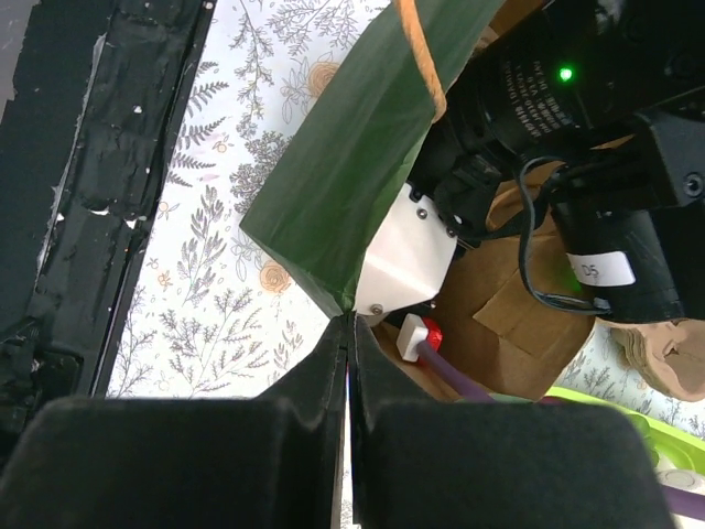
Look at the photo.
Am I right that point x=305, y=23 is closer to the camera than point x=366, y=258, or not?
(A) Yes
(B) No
(B) No
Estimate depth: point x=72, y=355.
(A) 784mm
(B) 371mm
(B) 371mm
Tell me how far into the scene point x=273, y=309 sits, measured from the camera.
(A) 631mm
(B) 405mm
(B) 405mm
